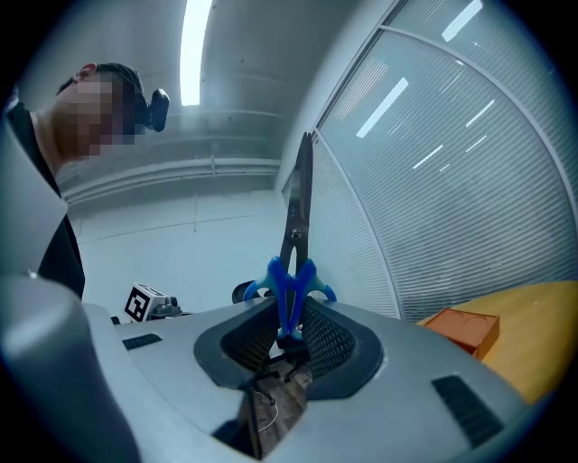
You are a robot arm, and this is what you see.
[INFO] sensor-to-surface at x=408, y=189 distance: 58.8 centimetres
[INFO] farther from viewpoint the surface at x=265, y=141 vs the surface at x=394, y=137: the surface at x=265, y=141
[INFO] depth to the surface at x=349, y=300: 110.5 centimetres
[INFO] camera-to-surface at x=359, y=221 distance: 92.4 centimetres
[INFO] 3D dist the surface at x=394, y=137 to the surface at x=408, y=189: 31.7 centimetres
